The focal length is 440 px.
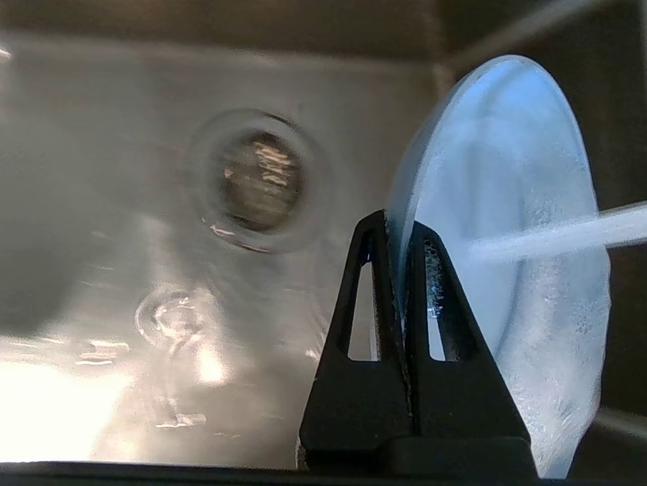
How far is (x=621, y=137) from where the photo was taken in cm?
34.3

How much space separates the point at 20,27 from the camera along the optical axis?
0.267 metres

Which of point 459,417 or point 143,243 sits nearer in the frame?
point 459,417

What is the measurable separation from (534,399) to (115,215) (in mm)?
271

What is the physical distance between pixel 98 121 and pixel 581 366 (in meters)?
0.318

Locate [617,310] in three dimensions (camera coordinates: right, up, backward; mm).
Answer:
(257, -59, -365)

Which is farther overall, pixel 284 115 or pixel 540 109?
pixel 284 115

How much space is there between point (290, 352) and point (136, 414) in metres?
0.120

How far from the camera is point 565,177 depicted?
7.51 inches

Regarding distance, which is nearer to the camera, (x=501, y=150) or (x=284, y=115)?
(x=501, y=150)

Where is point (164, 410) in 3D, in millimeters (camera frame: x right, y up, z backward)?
(-108, -115, -304)

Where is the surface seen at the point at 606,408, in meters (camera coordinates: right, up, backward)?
(0.263, -0.154, -0.387)

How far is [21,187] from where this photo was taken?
0.895 feet

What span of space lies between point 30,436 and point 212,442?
0.367 ft

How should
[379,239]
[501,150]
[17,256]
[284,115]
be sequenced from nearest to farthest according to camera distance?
[379,239] < [501,150] < [17,256] < [284,115]

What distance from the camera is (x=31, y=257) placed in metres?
0.273

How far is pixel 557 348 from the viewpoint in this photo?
190mm

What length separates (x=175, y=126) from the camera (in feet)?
1.068

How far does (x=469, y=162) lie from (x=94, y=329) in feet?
0.821

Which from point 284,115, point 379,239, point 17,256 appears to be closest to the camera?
point 379,239

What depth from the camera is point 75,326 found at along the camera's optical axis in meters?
0.280

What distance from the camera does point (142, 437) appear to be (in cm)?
29.5

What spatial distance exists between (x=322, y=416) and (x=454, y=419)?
22 millimetres
